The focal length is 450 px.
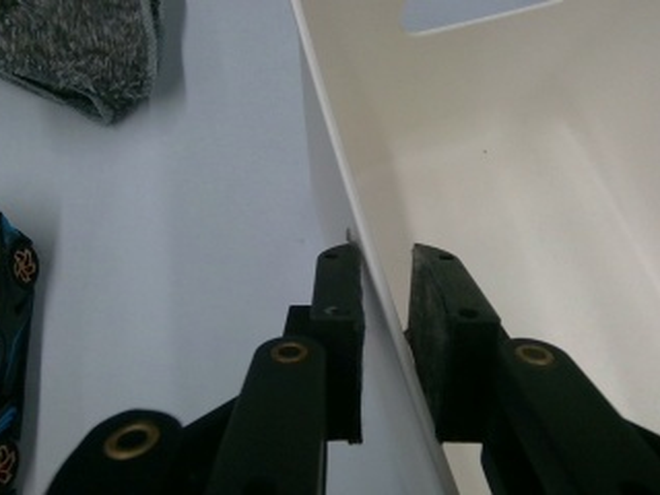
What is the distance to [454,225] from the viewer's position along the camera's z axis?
0.240 m

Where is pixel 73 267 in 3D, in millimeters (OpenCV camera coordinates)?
(-132, 10, 232)

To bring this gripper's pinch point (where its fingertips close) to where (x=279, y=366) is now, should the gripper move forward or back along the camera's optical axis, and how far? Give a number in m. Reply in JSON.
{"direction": "back", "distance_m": 0.043}

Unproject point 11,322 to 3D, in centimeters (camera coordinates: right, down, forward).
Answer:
(-14.7, 3.5, 20.8)

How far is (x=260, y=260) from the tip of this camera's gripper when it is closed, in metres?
0.133

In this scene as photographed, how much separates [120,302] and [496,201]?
0.205 meters

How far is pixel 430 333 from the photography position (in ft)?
0.281

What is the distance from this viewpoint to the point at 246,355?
0.726 ft

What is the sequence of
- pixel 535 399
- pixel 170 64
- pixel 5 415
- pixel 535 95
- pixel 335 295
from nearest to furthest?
pixel 535 399 < pixel 335 295 < pixel 5 415 < pixel 535 95 < pixel 170 64

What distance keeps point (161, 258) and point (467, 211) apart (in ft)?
0.539

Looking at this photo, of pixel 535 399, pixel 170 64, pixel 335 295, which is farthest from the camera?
pixel 170 64

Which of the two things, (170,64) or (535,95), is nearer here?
(535,95)

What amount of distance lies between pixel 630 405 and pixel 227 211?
223 millimetres

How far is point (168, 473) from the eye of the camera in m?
0.053

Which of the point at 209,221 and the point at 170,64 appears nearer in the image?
the point at 209,221

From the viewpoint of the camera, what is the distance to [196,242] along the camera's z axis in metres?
0.238

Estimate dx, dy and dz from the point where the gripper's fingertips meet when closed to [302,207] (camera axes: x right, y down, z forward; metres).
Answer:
(-0.026, -0.028, 0.133)

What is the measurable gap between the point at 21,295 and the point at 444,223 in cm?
21.3

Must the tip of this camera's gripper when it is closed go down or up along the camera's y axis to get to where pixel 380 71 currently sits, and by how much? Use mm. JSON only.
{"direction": "up", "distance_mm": 90}

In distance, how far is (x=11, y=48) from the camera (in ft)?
0.674

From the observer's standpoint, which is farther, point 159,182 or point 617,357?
point 159,182

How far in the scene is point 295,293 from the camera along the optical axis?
231mm

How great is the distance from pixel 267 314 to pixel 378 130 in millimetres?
112

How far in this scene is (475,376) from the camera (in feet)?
0.250

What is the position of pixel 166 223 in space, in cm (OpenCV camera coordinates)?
(-8.7, -1.3, 24.1)

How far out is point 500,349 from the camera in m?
0.072

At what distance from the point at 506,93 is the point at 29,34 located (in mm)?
236
